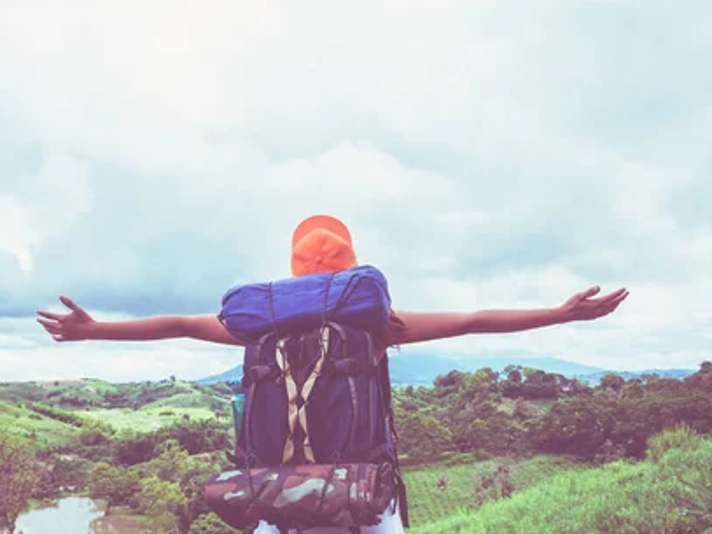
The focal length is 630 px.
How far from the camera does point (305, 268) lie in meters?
2.12

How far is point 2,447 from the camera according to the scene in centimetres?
3288

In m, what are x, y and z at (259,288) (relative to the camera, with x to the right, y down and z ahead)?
(-0.32, 0.07, 2.05)

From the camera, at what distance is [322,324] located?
6.32ft

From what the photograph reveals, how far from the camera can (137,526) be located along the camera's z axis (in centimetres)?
6567

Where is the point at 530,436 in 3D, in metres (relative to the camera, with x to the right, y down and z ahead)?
(14.63, 14.33, 53.39)

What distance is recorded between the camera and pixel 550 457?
49.8m

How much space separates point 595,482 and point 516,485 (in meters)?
36.1

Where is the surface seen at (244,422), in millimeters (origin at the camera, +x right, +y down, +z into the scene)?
(-366, 509, 2017)

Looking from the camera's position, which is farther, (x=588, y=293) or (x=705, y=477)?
(x=705, y=477)

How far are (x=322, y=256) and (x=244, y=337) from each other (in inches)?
14.8

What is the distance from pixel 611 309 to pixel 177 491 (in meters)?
57.8

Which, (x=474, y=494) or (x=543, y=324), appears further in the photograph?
(x=474, y=494)

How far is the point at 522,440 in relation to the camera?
55.2 m

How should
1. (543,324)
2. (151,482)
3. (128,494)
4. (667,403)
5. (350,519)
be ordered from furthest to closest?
1. (128,494)
2. (151,482)
3. (667,403)
4. (543,324)
5. (350,519)

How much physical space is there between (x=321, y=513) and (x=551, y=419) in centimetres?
5261

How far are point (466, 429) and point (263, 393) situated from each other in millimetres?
59443

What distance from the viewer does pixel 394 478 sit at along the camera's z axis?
6.42 feet

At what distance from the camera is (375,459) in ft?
6.20

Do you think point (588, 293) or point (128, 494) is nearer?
point (588, 293)

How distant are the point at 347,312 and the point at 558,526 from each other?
5624 mm

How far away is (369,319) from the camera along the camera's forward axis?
1907 millimetres

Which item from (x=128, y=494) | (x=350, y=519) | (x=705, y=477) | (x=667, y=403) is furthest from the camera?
(x=128, y=494)
